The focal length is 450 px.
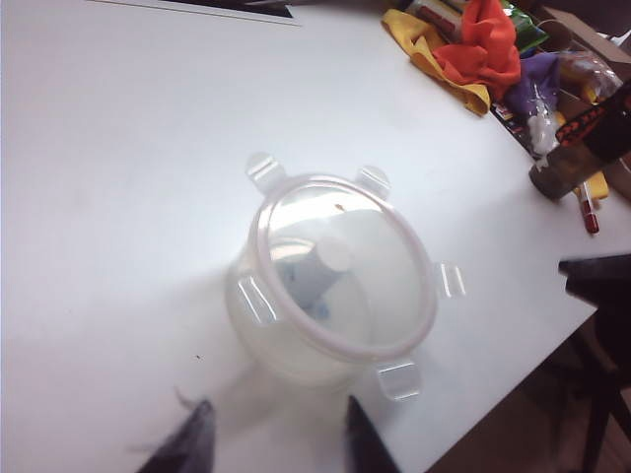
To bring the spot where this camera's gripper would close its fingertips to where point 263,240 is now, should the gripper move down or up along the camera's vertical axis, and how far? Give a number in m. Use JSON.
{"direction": "up", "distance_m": 0.036}

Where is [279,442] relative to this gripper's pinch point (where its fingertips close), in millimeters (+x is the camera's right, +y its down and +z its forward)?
(-22, 108, 224)

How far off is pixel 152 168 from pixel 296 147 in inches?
6.60

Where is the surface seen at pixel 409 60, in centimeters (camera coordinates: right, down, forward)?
(14.9, -30.8, 78.2)

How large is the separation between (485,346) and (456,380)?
6.8 cm

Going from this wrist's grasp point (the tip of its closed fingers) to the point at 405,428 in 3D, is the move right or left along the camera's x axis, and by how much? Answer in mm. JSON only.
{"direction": "right", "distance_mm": 78}

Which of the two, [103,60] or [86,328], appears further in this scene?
[103,60]

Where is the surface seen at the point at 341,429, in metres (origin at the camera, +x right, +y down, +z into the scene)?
(0.014, 0.149, 0.348)

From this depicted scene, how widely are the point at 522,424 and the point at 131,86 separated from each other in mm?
1531

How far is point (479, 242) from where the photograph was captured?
0.584m

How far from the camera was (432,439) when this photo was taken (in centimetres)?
38.4

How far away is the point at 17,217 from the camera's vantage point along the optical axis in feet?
1.022

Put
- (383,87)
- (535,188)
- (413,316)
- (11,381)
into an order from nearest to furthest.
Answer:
(11,381), (413,316), (383,87), (535,188)

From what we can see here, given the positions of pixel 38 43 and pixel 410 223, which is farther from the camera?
pixel 410 223

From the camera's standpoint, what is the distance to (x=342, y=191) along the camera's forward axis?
14.89 inches

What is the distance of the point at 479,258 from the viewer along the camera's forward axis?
564 mm

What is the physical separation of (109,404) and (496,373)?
1.198ft

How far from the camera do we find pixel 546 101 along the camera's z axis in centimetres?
85.9

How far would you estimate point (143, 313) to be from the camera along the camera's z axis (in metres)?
0.317

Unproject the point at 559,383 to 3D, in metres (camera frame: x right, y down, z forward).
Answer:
(0.876, 0.544, 1.674)

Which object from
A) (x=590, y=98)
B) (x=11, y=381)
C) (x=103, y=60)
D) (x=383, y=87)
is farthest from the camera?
(x=590, y=98)

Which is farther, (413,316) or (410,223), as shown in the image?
(410,223)

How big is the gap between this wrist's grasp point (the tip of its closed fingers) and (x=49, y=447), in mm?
228

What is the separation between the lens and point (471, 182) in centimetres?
65.9

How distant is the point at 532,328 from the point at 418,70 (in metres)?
0.471

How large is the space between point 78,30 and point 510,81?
2.349ft

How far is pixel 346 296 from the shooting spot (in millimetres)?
421
